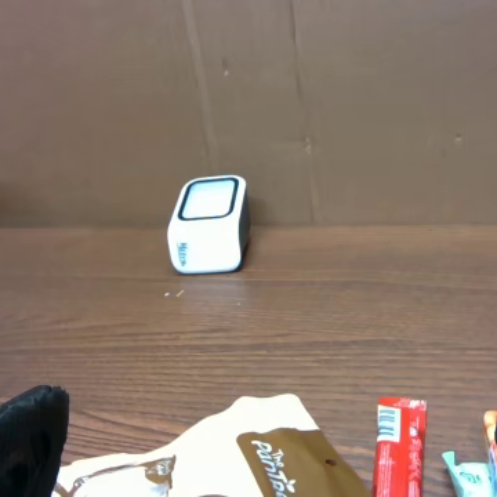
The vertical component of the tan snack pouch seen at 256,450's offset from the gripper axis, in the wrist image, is 15.8 centimeters down.
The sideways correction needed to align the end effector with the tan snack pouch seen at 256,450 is 1.8 centimeters left.
